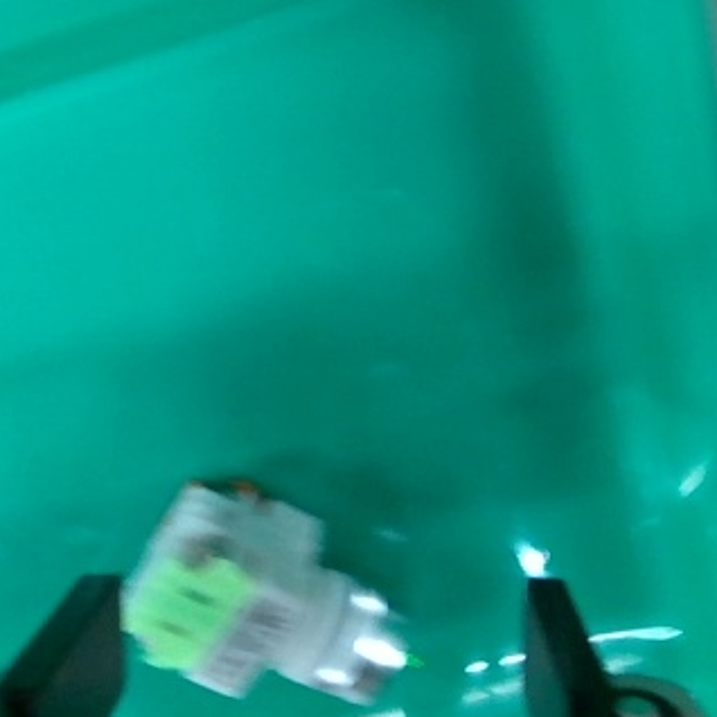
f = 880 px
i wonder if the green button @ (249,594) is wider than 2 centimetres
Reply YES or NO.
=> YES
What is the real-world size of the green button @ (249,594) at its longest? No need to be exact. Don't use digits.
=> Seven centimetres
